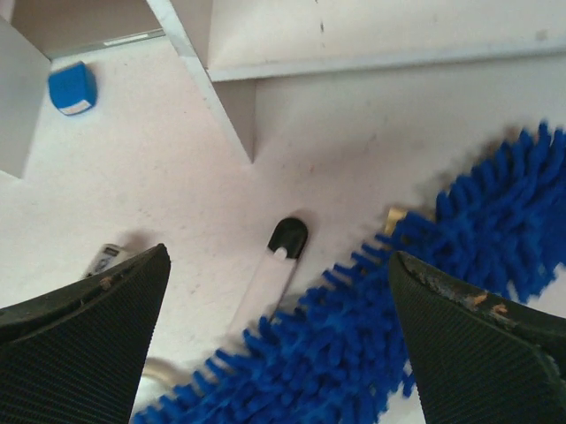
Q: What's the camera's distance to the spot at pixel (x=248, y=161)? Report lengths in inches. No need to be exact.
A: 12
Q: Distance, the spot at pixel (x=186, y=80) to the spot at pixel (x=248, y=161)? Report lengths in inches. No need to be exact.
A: 5
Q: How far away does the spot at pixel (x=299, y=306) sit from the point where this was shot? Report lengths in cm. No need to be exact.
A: 27
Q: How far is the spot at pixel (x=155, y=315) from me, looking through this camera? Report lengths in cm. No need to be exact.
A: 13
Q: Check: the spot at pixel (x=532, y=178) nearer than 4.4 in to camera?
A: No.
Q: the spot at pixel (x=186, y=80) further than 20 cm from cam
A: Yes.
